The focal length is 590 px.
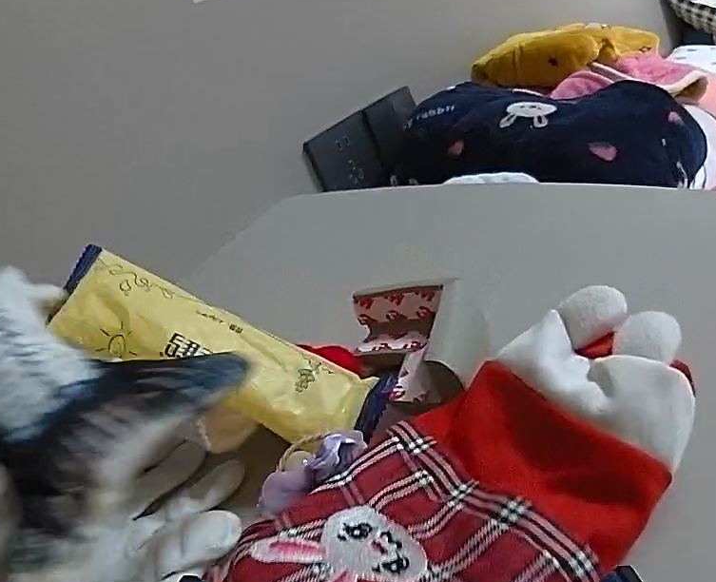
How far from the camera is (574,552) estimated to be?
132 mm

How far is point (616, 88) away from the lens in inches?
19.98

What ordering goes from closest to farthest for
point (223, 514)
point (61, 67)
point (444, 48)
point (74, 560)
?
point (74, 560) < point (223, 514) < point (61, 67) < point (444, 48)

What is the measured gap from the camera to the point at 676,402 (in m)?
0.151

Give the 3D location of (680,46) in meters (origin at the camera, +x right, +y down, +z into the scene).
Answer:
(0.951, -0.823, 1.507)

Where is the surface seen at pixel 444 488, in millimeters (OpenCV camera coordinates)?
(26, 58, 165)

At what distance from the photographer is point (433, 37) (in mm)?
706

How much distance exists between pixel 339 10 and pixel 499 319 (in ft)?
1.561

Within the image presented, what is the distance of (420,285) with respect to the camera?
249 mm

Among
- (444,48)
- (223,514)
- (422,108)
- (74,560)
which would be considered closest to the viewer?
(74,560)

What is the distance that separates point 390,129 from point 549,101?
196 mm

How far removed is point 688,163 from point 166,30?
46.8 cm

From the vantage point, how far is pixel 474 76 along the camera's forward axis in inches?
29.18

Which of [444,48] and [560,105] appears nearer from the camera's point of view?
[560,105]

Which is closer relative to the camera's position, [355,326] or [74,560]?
[74,560]

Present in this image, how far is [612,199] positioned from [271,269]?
0.781 ft

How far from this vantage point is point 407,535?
148 mm

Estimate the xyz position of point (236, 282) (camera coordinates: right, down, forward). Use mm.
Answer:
(-91, -8, 434)

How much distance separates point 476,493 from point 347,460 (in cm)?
4.3

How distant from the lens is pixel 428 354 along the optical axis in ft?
0.685

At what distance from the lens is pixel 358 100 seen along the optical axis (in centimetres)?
62.8

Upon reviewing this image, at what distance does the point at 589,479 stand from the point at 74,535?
0.469ft

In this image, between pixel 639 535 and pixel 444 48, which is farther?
pixel 444 48
